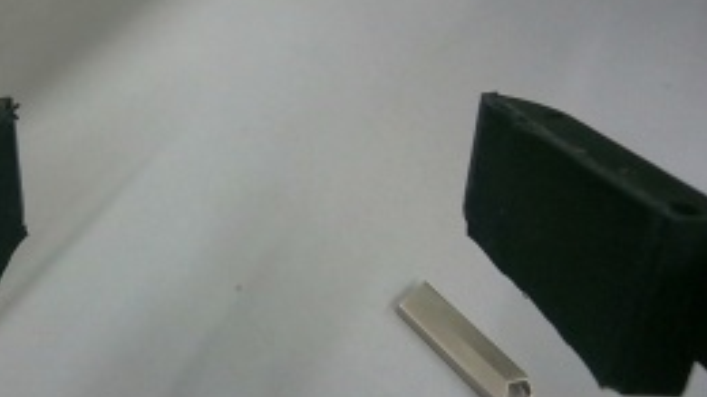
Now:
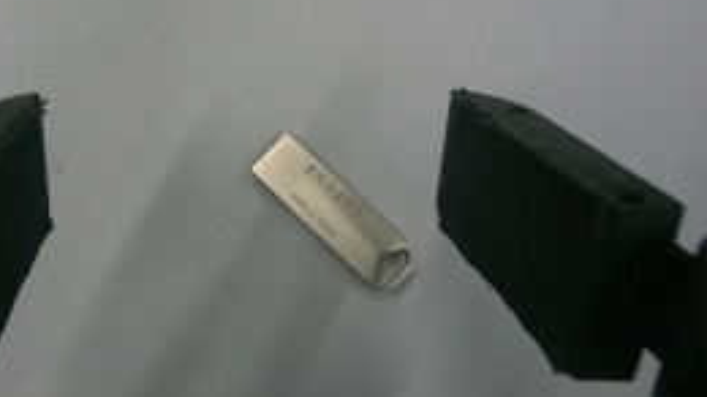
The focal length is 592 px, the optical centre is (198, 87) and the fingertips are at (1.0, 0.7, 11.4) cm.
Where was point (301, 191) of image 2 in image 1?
[440, 326]
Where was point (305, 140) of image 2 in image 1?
[439, 287]
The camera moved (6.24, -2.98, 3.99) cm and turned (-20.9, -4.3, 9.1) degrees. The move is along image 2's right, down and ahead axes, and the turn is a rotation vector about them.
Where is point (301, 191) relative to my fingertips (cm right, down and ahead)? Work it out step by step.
Same point in image 1: (440, 326)
Lens distortion: small
With the camera's turn undone = (440, 326) rotated by (20.9, 4.3, -9.1) degrees = (494, 60)
Parallax in x = 494 - 301 = 193 px
Pixels from centre = 494 - 198 = 296 px
Depth = (focal length × move right - pixels from centre × move ahead) / parallax = (592 × 6.24 - 296 × 3.99) / 193 = (3694.08 - 1181.04) / 193 = 2513.04 / 193 = 13.0 cm
Right of the camera = (x - centre x) × depth / focal length = (301 - 198) × 13.0 / 592 = 2.3 cm
Down from the camera = (y - centre y) × depth / focal length = (191 - 87) × 13.0 / 592 = 2.3 cm
From the fingertips = (right, down, depth) - fingertips = (2.3, 2.3, 13.0) - (1.0, 0.7, 11.4) = (1.3, 1.6, 1.6) cm
Between the fingers? no
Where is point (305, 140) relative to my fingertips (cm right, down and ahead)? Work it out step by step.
Same point in image 1: (439, 287)
Lens distortion: small
With the camera's turn undone = (439, 287) rotated by (20.9, 4.3, -9.1) degrees = (493, 24)
Parallax in x = 493 - 305 = 188 px
Pixels from centre = 493 - 198 = 295 px
Depth = (focal length × move right - pixels from centre × move ahead) / parallax = (592 × 6.24 - 295 × 3.99) / 188 = (3694.08 - 1177.05) / 188 = 2517.03 / 188 = 13.4 cm
Right of the camera = (x - centre x) × depth / focal length = (305 - 198) × 13.4 / 592 = 2.4 cm
Down from the camera = (y - centre y) × depth / focal length = (140 - 87) × 13.4 / 592 = 1.2 cm
From the fingertips = (right, down, depth) - fingertips = (2.4, 1.2, 13.4) - (1.0, 0.7, 11.4) = (1.4, 0.5, 2.0) cm
Between the fingers? no
